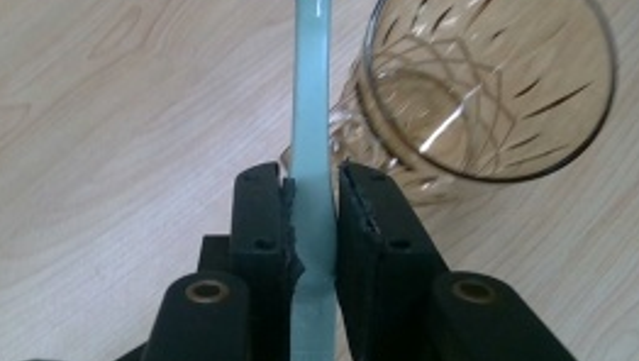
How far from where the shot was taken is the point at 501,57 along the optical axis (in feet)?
0.741

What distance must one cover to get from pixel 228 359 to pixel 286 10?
0.238 m

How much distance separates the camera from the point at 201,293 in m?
0.072

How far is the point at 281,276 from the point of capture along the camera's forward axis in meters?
0.078

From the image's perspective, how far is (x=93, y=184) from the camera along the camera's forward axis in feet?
0.804

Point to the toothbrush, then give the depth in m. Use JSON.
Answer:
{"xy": [313, 69], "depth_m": 0.105}

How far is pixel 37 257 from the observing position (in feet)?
0.777

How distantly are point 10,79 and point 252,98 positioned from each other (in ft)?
0.400

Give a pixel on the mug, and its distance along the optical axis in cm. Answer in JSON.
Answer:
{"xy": [481, 69], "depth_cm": 24.7}

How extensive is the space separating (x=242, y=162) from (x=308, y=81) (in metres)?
0.155

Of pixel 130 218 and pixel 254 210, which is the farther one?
pixel 130 218

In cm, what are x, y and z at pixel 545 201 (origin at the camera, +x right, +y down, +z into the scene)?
(10.7, 1.0, 26.9)

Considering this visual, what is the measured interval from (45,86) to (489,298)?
246mm

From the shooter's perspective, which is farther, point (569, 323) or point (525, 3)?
point (569, 323)

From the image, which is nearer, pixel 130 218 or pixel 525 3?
pixel 525 3

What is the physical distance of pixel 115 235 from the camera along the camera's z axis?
9.55 inches

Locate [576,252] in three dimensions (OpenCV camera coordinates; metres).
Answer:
(0.121, 0.034, 0.267)

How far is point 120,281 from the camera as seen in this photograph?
0.786ft

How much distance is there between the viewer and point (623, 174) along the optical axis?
27.6 centimetres
